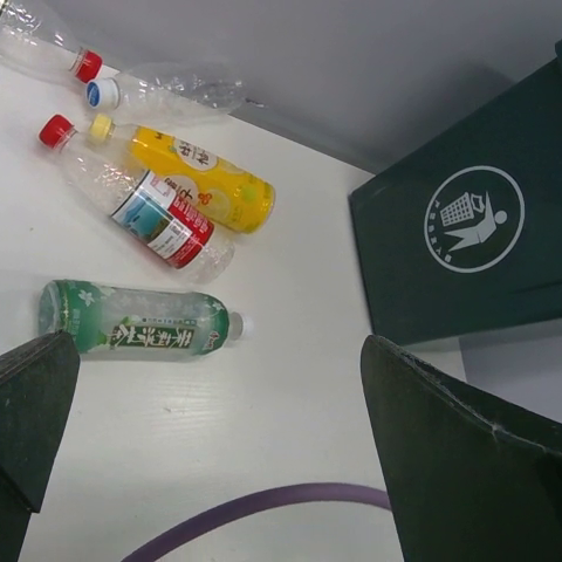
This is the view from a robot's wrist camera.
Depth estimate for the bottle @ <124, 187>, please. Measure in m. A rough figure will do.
0.50 metres
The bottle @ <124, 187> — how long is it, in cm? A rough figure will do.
22 centimetres
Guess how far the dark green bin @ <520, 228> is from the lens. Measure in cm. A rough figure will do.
57 centimetres
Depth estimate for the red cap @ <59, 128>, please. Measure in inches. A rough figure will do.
19 inches
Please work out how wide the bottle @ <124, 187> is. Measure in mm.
61 millimetres
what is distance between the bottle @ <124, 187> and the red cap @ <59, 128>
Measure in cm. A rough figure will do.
8 centimetres
